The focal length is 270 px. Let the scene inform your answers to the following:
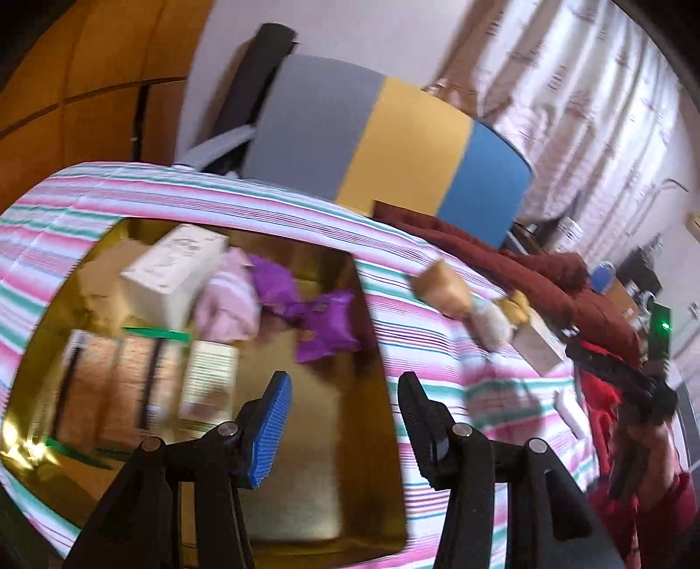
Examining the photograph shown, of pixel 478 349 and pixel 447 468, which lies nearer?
pixel 447 468

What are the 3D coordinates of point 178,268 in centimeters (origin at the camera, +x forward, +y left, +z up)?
(18.0, 12.9, 2.9)

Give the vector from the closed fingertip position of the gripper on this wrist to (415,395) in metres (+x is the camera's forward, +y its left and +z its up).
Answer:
(-0.034, -0.028, 0.001)

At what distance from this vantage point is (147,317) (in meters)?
0.18

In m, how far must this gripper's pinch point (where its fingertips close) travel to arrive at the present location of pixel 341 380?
0.10

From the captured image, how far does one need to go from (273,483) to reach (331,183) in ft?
3.01

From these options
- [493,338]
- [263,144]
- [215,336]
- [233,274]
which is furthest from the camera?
[263,144]

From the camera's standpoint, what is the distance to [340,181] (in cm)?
87.8

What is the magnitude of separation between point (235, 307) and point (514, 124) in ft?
4.25

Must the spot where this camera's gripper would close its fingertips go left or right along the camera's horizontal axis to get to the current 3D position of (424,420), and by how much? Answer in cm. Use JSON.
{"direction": "right", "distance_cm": 2.7}

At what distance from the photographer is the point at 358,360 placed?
0.22 meters

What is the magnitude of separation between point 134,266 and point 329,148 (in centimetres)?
83.3

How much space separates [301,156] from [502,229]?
873 mm

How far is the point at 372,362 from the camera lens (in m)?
0.20

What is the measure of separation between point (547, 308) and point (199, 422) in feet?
2.15

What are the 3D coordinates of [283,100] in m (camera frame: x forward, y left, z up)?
(0.711, 0.209, 0.710)

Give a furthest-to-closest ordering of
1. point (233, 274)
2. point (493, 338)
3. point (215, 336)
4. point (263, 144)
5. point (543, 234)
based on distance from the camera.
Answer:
point (543, 234) > point (263, 144) > point (493, 338) > point (233, 274) > point (215, 336)

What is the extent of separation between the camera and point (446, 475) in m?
0.06

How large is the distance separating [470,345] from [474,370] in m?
0.04

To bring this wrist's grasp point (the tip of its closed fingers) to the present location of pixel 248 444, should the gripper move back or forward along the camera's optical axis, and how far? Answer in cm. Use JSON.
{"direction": "back", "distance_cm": 6.1}

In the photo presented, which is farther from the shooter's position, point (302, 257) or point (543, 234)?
point (543, 234)

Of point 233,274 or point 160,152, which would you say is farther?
point 160,152

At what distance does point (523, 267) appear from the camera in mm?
478

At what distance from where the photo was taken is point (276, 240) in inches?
10.22

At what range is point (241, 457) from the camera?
2.59 inches

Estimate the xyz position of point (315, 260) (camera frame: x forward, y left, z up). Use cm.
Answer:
(28.0, 3.1, 4.8)

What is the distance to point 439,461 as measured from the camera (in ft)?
0.22
